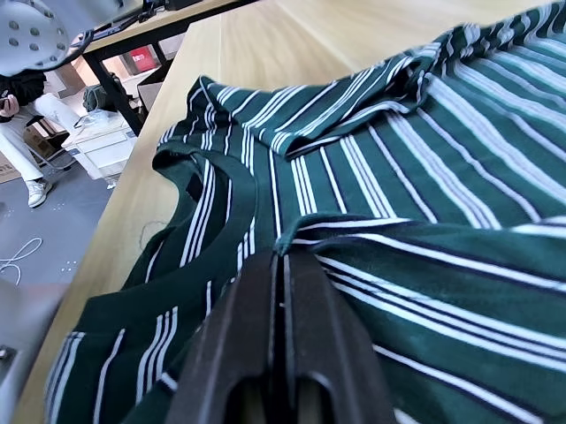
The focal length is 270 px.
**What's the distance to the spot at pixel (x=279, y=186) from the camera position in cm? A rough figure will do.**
roughly 17 cm

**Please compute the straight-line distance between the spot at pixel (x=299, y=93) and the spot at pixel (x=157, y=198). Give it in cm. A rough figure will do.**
roughly 14 cm

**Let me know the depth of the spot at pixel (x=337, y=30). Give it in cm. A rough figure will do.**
roughly 37 cm

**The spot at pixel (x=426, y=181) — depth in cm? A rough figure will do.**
roughly 15 cm

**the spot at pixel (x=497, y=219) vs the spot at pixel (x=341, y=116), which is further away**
the spot at pixel (x=341, y=116)

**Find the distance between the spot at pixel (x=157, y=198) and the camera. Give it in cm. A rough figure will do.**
roughly 20 cm

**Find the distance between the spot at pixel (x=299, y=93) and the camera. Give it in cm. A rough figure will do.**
roughly 21 cm

